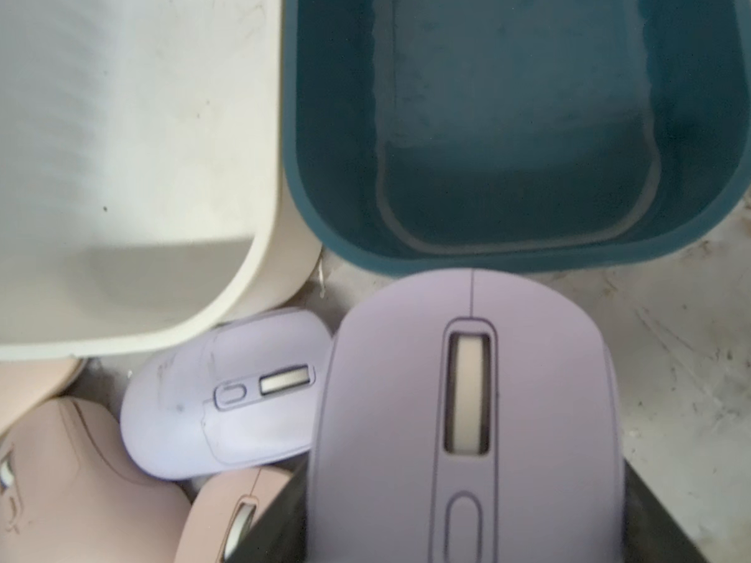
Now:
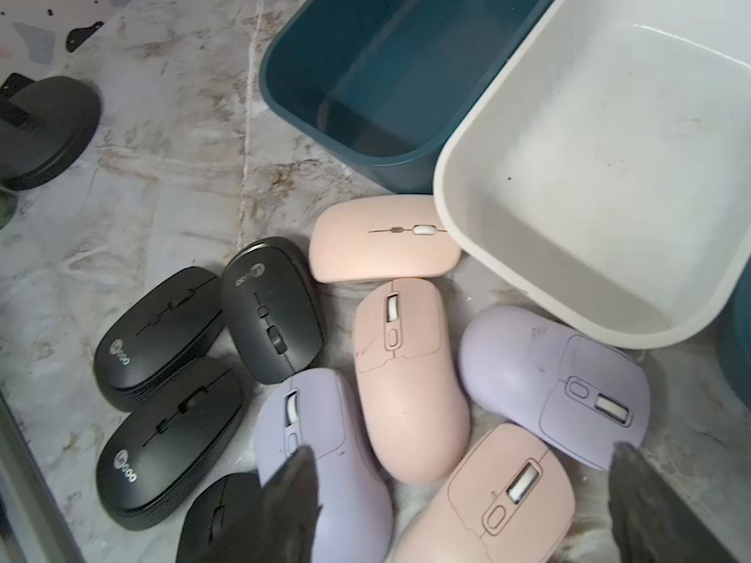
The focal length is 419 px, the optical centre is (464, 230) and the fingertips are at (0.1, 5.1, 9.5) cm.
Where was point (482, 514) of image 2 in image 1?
out of view
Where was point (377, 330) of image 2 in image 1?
out of view
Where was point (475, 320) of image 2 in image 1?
[123, 399]
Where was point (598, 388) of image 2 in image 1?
[255, 374]
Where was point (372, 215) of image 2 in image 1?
out of view
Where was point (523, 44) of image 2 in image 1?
out of view
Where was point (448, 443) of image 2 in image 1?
[156, 557]
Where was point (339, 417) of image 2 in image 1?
out of view
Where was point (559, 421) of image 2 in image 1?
[243, 436]
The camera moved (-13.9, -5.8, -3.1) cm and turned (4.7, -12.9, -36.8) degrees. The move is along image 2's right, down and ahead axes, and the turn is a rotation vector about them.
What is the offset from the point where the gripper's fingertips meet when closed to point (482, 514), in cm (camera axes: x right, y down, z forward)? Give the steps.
Same point in image 1: out of view, so can't triangulate
Estimated depth ≈ 20.5 cm
Right of the camera ≈ 0.9 cm
Down from the camera ≈ 13.0 cm
From the fingertips = (right, down, depth) − fingertips = (0.9, 13.0, 20.5) − (0.1, 5.1, 9.5) = (0.8, 7.9, 11.0) cm
Between the fingers? no
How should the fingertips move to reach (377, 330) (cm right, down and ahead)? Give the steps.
Same point in image 1: out of view, so can't triangulate
Estimated depth ≈ 25.1 cm
Right of the camera ≈ -5.3 cm
Down from the camera ≈ 5.6 cm
From the fingertips = (right, down, depth) − fingertips = (-5.3, 5.6, 25.1) − (0.1, 5.1, 9.5) = (-5.4, 0.5, 15.6) cm
Between the fingers? no
